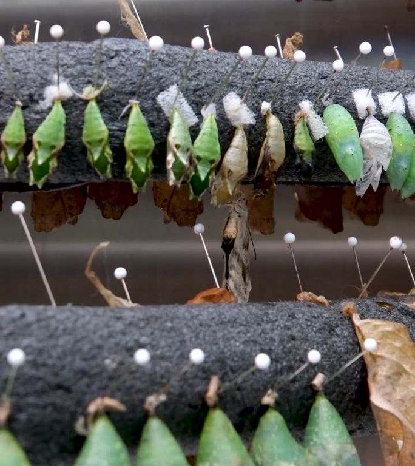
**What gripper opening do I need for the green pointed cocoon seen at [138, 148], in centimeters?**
0.9 centimeters

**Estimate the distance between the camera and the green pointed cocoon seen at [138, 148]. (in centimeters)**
29.6 centimeters

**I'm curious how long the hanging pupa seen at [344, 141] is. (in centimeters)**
2.7 centimeters

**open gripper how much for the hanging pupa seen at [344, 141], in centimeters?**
1.0 centimeters

